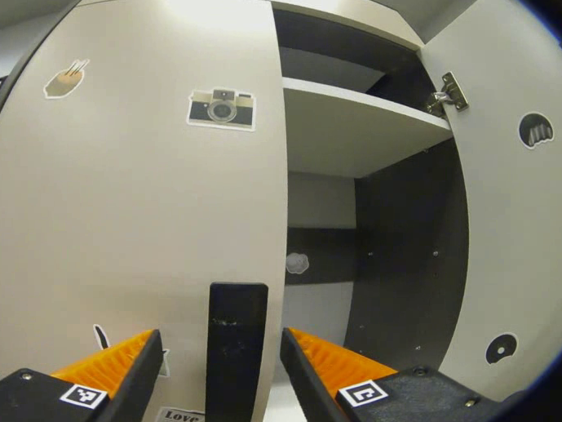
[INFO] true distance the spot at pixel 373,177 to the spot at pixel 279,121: 33.8 cm
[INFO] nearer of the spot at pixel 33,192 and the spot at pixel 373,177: the spot at pixel 33,192
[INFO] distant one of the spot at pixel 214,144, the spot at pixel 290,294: the spot at pixel 290,294
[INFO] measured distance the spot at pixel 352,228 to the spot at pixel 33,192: 51.4 cm
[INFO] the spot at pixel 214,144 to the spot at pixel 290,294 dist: 40.0 cm
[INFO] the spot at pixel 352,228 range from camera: 52.0 cm
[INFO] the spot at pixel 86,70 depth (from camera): 14.4 cm
